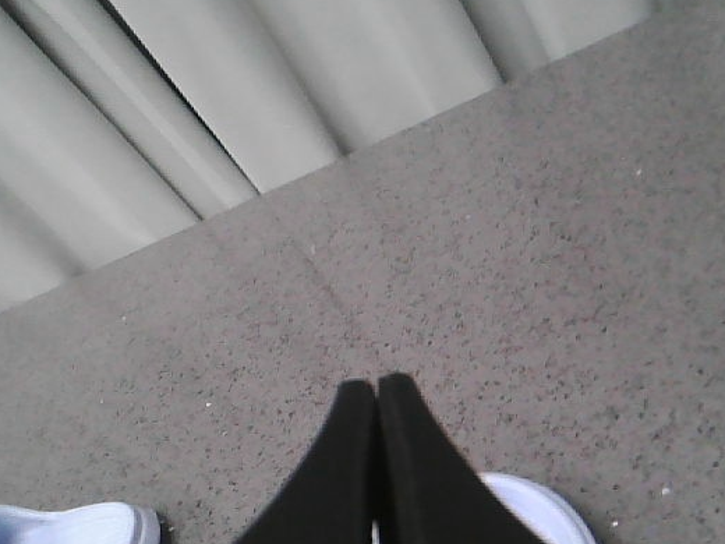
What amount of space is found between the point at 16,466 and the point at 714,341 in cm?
51.2

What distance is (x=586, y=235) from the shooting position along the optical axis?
412 millimetres

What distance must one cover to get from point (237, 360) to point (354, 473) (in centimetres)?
43.1

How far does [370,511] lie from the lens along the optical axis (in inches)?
3.12

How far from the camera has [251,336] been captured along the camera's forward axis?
0.517 meters

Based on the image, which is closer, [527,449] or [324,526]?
[324,526]

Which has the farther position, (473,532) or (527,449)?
(527,449)

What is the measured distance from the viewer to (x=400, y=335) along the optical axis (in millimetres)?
433

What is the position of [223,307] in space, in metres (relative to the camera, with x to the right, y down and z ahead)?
(-0.115, 0.029, 0.570)

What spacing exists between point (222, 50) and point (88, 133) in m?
0.165

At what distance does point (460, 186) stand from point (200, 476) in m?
0.275

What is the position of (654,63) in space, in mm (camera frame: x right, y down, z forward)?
(220, -157, 507)

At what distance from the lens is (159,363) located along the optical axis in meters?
0.558

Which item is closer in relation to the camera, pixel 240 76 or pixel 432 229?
pixel 432 229

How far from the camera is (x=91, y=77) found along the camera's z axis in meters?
0.635

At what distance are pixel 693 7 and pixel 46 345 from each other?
662 mm

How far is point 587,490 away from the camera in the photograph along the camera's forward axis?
29.8cm

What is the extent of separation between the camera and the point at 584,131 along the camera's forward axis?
48.9cm

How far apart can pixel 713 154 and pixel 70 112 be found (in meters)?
0.550

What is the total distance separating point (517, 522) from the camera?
7.4cm

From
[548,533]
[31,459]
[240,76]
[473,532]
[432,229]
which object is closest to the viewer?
[473,532]

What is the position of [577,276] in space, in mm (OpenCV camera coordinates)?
(124, 3, 391)

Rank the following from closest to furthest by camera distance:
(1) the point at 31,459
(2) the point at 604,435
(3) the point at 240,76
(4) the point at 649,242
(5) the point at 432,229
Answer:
(2) the point at 604,435 < (4) the point at 649,242 < (5) the point at 432,229 < (1) the point at 31,459 < (3) the point at 240,76
